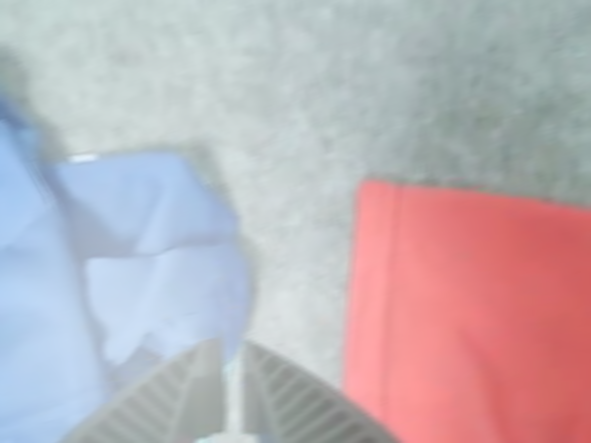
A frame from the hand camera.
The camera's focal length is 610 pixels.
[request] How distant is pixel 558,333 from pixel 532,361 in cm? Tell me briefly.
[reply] Roughly 1.6 cm in a straight line.
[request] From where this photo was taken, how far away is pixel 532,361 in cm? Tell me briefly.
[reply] Estimated at 25.7 cm.
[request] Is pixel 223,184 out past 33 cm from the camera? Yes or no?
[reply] No
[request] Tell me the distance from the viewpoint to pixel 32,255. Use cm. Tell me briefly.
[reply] Maybe 24.6 cm.
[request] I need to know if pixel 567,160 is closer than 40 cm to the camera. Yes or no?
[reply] Yes
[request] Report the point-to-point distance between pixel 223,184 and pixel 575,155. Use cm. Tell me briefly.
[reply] Estimated: 14.8 cm.
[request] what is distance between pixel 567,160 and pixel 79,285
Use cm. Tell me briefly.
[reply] Best guess: 20.7 cm.
